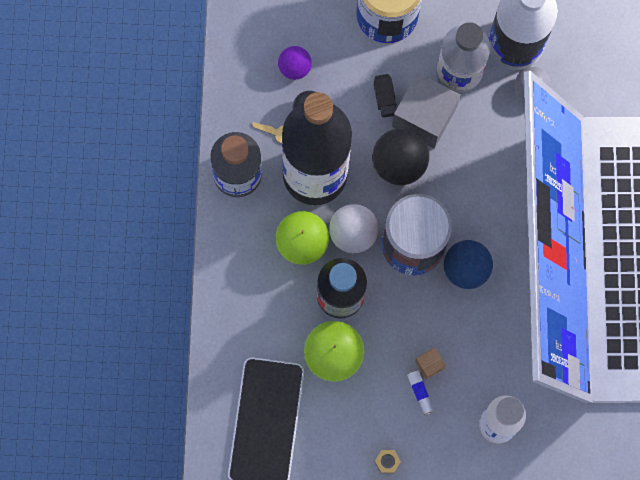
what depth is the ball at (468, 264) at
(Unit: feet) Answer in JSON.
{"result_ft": 7.7}
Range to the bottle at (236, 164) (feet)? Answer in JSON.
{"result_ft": 7.6}
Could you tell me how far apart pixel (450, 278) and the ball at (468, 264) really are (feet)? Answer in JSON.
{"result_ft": 0.1}
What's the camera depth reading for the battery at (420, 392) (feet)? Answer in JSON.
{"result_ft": 7.8}
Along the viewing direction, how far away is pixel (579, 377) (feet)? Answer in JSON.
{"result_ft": 7.6}
